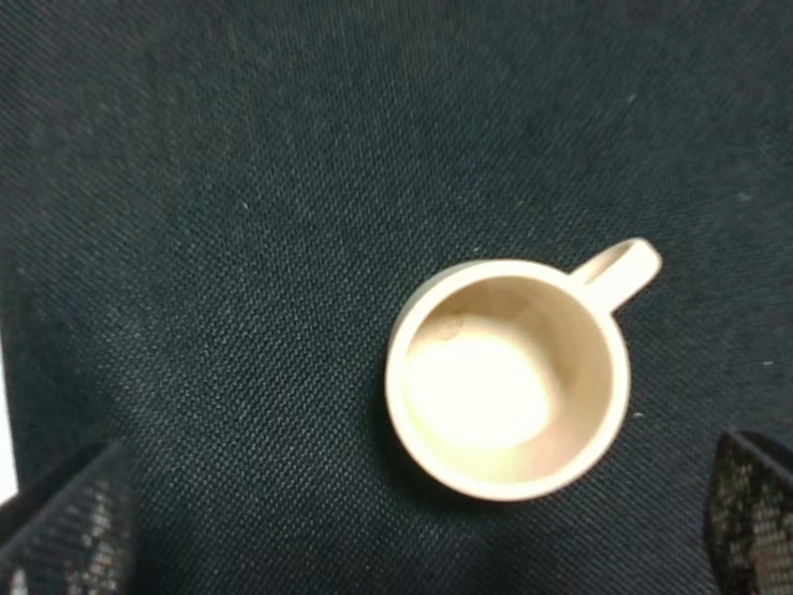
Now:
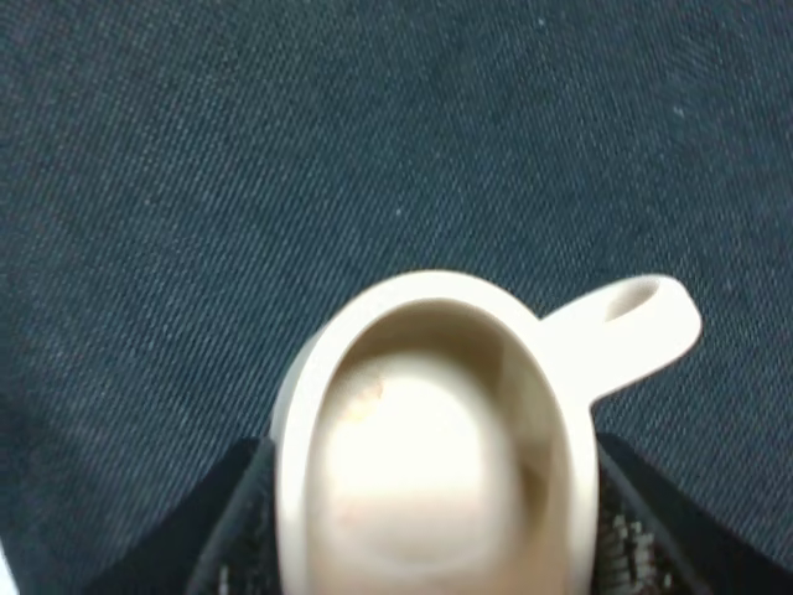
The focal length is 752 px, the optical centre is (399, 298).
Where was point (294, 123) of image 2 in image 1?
[393, 154]
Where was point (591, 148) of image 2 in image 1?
[660, 218]
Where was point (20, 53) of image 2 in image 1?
[149, 50]
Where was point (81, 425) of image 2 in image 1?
[145, 405]
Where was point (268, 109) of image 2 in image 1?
[371, 138]
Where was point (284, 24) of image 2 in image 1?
[399, 63]
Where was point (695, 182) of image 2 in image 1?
[749, 264]
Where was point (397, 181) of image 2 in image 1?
[478, 221]
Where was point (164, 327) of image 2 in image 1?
[240, 324]
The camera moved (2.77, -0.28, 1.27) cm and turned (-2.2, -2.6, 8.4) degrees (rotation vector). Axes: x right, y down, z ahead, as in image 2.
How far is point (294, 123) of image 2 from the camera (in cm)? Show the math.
Same point in image 1: (393, 154)
Lens distortion: small
Without the rotation = (393, 154) rotated by (2.2, 2.6, -8.4) degrees = (404, 124)
Disparity in x = 404 − 294 = 110 px
Pixels from centre = 404 − 399 = 5 px
Depth = (focal length × move right − pixels from centre × move ahead) / disparity = (752 × 2.77 − 5 × 1.27) / 110 = (2083.04 − 6.35) / 110 = 2076.69 / 110 = 18.9 cm
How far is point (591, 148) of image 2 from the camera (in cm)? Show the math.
Same point in image 1: (660, 218)
Lens distortion: small
Without the rotation = (660, 218) rotated by (2.2, 2.6, -8.4) degrees = (683, 146)
Disparity in x = 683 − 591 = 92 px
Pixels from centre = 683 − 399 = 284 px
Depth = (focal length × move right − pixels from centre × move ahead) / disparity = (752 × 2.77 − 284 × 1.27) / 92 = (2083.04 − 360.68) / 92 = 1722.36 / 92 = 18.7 cm
